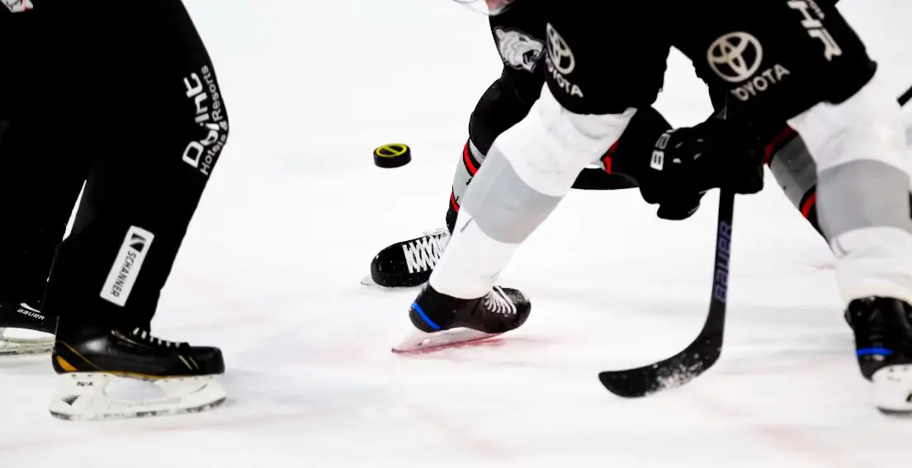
<question>Work out how far the spot at pixel (19, 136) is from the camera's viewpoint. Round it. Tell me briefly.</question>
<answer>Roughly 3.3 meters.</answer>
<question>Work out how far the stick blade at (663, 371) is from the camera's viewpoint. Round it. Tell me briefly.</question>
<answer>Roughly 2.9 meters.</answer>
<question>Work out how far the black hockey glove at (697, 165) is from the camera's viewpoint. Round it. Tell me briefly.</question>
<answer>Roughly 2.9 meters.</answer>
<question>Work out how far the skate blade at (107, 407) is from the camera's viewpoint. Round it. Tell me briefly.</question>
<answer>Roughly 3.0 meters.</answer>
<question>Work out how far the black ice skate at (134, 363) is from the camera's viewpoint. Round it. Tell me briefly.</question>
<answer>Roughly 3.1 meters.</answer>
<question>Work out how far the spot at pixel (569, 116) is from the camera's viewpoint. Round it. Tell me briefly.</question>
<answer>Roughly 3.0 meters.</answer>
<question>For this image, determine the depth of the spot at pixel (15, 234). Round it. Answer in a sentence.</question>
<answer>Its depth is about 3.4 meters.</answer>
